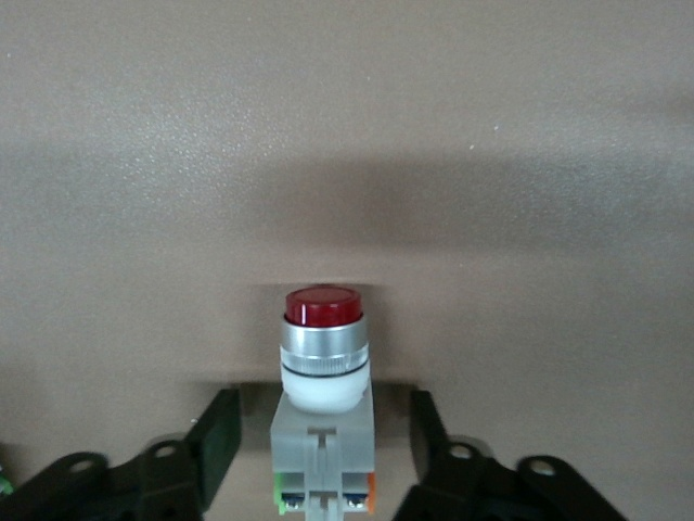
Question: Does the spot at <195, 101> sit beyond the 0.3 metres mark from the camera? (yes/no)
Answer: no

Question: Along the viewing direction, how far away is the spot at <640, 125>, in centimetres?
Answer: 13.7 centimetres

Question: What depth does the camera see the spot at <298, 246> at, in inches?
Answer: 5.7 inches

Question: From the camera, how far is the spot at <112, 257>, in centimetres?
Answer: 14.5 centimetres

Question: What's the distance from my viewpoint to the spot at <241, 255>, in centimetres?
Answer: 14.5 centimetres

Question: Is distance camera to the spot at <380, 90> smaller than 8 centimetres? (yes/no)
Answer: no

